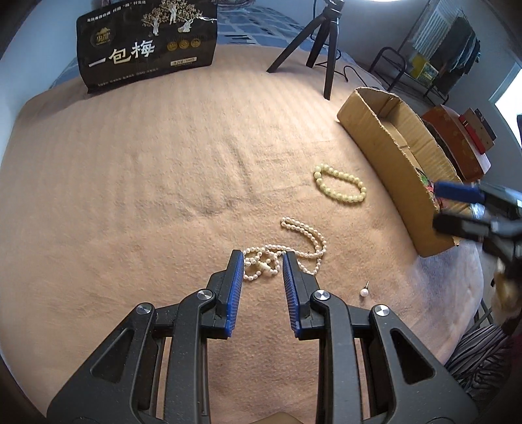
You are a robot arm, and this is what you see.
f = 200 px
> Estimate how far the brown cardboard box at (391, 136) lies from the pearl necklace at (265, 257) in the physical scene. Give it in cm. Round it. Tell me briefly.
20 centimeters
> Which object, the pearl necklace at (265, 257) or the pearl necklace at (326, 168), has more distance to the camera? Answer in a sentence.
The pearl necklace at (326, 168) lies farther out.
